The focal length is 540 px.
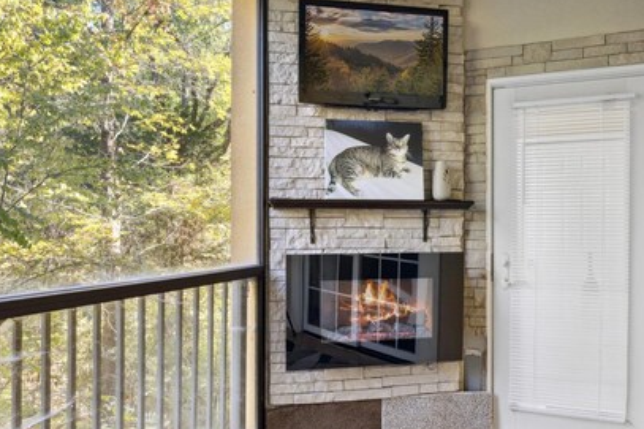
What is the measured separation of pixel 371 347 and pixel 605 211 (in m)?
1.37

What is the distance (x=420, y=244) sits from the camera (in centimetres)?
275

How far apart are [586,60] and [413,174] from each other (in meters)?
1.04

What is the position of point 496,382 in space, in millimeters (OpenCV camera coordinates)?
(940, 905, 2803)

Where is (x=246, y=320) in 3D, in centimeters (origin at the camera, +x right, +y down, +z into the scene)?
(-36, 52, 263)

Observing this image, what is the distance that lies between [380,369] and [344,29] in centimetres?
173

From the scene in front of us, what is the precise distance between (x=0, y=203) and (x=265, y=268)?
1.29 metres

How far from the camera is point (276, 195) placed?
2.69 m

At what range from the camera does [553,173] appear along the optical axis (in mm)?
2695

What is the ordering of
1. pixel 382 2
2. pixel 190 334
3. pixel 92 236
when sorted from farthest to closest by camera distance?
pixel 382 2 > pixel 190 334 > pixel 92 236

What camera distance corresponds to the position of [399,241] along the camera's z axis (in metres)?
2.74

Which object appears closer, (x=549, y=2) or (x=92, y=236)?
(x=92, y=236)

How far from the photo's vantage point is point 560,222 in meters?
2.69

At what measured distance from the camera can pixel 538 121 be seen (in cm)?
273

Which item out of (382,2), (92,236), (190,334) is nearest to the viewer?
(92,236)

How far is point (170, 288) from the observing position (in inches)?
82.3

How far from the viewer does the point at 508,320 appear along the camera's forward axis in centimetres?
280

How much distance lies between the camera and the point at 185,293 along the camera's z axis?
230 cm

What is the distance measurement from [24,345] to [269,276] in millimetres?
1213

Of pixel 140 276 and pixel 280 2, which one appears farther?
pixel 280 2

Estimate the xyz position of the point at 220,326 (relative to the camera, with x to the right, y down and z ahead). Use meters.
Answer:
(-0.46, 0.52, 2.49)

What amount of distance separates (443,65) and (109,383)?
2.11 meters

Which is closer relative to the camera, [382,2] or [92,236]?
[92,236]
